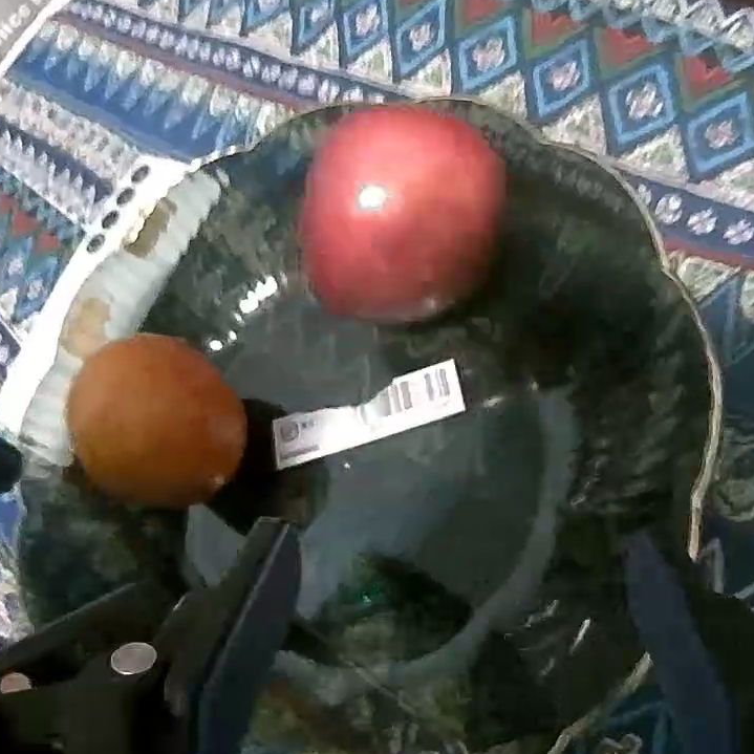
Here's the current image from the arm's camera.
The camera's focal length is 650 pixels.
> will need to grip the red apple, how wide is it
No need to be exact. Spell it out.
six centimetres
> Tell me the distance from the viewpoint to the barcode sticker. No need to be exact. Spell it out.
twenty-three centimetres
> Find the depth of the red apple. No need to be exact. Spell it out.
seventeen centimetres
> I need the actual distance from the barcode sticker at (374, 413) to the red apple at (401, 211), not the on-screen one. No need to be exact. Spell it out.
eight centimetres
